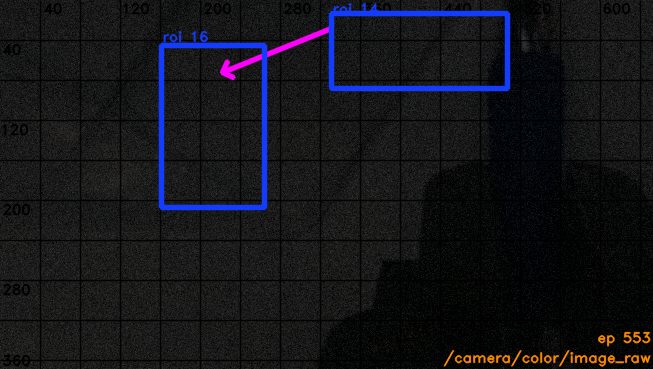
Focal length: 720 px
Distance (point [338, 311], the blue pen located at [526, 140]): 4.5 cm
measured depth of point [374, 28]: 11.5 cm
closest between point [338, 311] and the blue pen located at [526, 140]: the blue pen located at [526, 140]
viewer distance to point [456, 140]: 11.0 cm
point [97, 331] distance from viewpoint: 12.8 cm
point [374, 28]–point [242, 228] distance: 3.9 cm
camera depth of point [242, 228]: 12.1 cm
